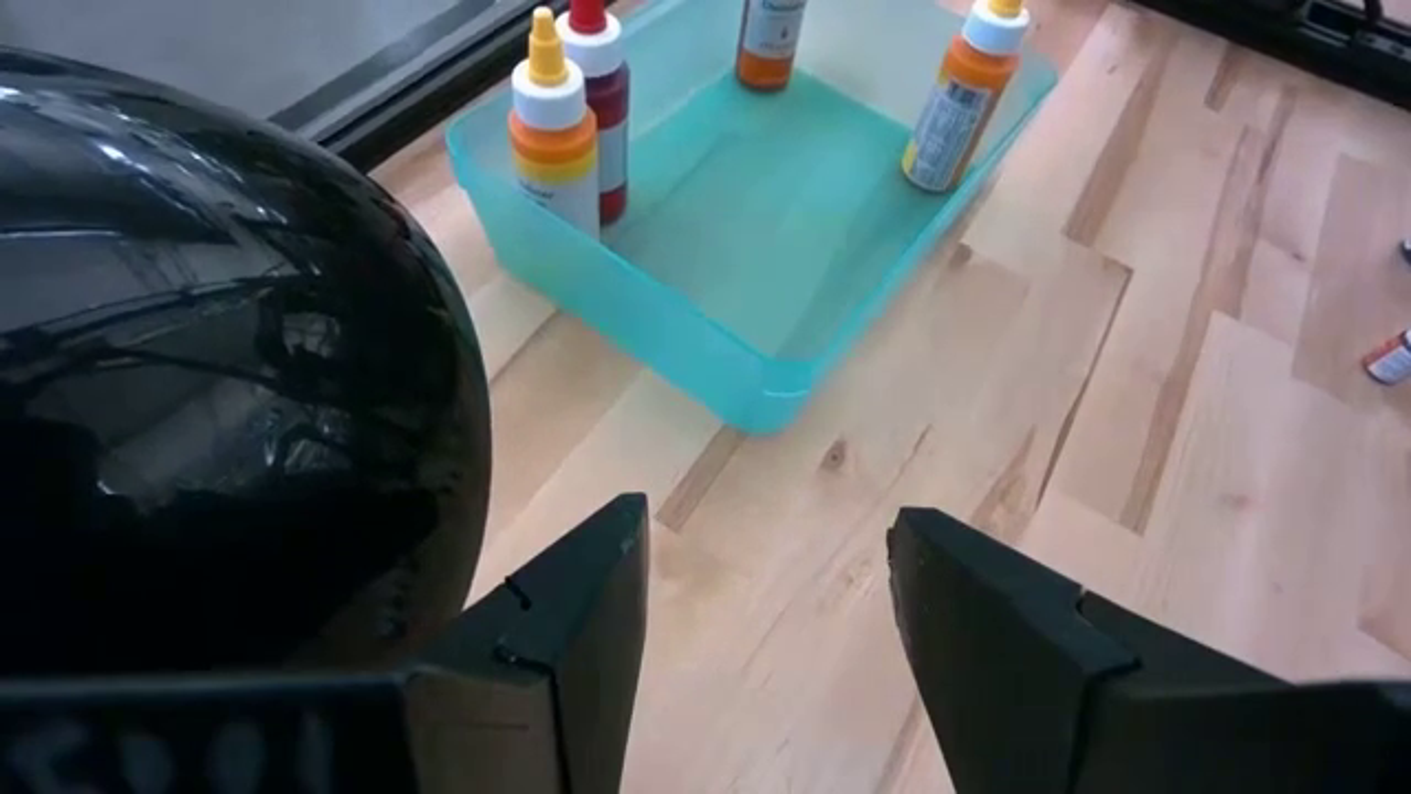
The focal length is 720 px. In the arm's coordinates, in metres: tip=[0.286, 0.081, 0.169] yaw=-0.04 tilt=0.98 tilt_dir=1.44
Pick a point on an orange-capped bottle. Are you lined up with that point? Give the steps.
Orange-capped bottle: at (982, 56)
Spot straight below the gripper: (681, 743)
Offset right in the picture: about 0.125 m
Offset up in the picture: about 0.277 m
Picture right, in the arm's axes = (cos(yaw), sin(yaw)) = (cos(-0.04), sin(-0.04)) = (0.999, -0.040)
Picture up, in the arm's axes = (-sin(yaw), cos(yaw)) = (0.040, 0.999)
Move = offset right * picture right + offset up * picture up = 0.125 * (0.999, -0.040) + 0.277 * (0.040, 0.999) = (0.136, 0.272) m
Goal = tip + move = (0.286, 0.081) + (0.136, 0.272) = (0.422, 0.353) m
Length of the move = sqrt(0.136^2 + 0.272^2) = 0.304 m
Lined up (within 0.02 m)? 0.304 >= 0.02, so no
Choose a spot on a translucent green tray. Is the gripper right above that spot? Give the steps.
Translucent green tray: at (772, 239)
Spot straight below the gripper: (681, 743)
Offset right in the picture: about 0.040 m
Offset up in the picture: about 0.237 m
Picture right, in the arm's axes = (cos(yaw), sin(yaw)) = (cos(-0.04), sin(-0.04)) = (0.999, -0.040)
Picture up, in the arm's axes = (-sin(yaw), cos(yaw)) = (0.040, 0.999)
Move = offset right * picture right + offset up * picture up = 0.040 * (0.999, -0.040) + 0.237 * (0.040, 0.999) = (0.049, 0.235) m
Goal = tip + move = (0.286, 0.081) + (0.049, 0.235) = (0.335, 0.316) m
Length of the move = sqrt(0.049^2 + 0.235^2) = 0.240 m
Lined up (within 0.02 m)? 0.240 >= 0.02, so no
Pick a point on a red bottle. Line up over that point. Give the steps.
Red bottle: at (585, 45)
Spot straight below the gripper: (681, 743)
Offset right in the picture: about -0.054 m
Offset up in the picture: about 0.229 m
Picture right, in the arm's axes = (cos(yaw), sin(yaw)) = (cos(-0.04), sin(-0.04)) = (0.999, -0.040)
Picture up, in the arm's axes = (-sin(yaw), cos(yaw)) = (0.040, 0.999)
Move = offset right * picture right + offset up * picture up = -0.054 * (0.999, -0.040) + 0.229 * (0.040, 0.999) = (-0.045, 0.231) m
Goal = tip + move = (0.286, 0.081) + (-0.045, 0.231) = (0.241, 0.312) m
Length of the move = sqrt((-0.045)^2 + 0.231^2) = 0.235 m
Already lined up (within 0.02 m)? 0.235 >= 0.02, so no
